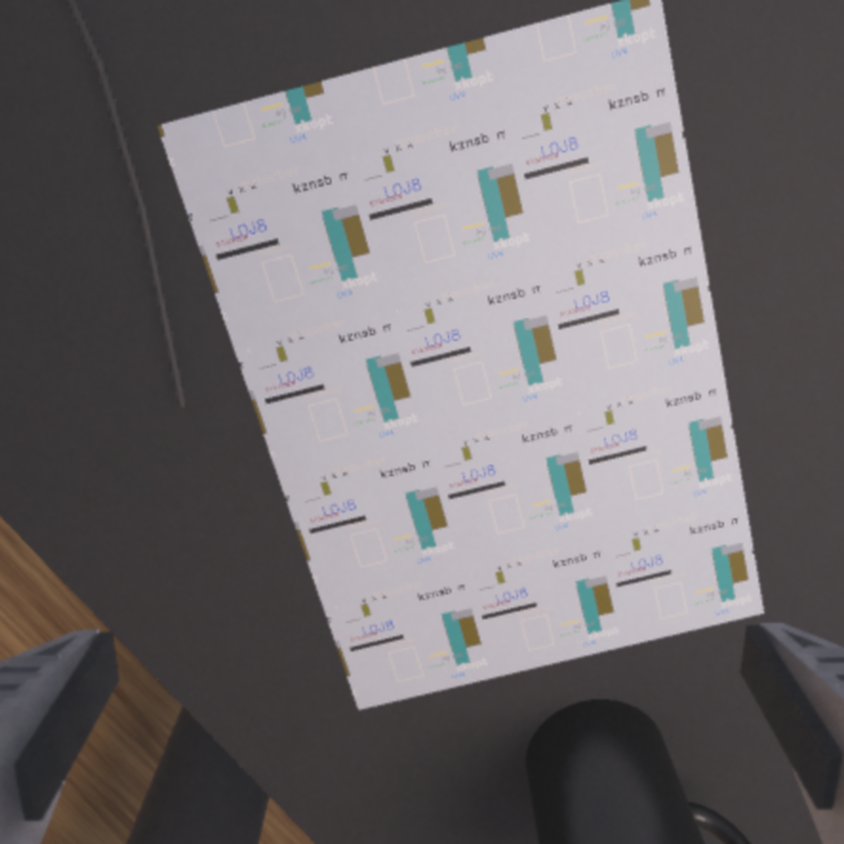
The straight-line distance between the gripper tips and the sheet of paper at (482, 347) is 228 mm.
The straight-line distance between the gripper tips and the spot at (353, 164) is 236 mm.
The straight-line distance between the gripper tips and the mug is 282 mm.
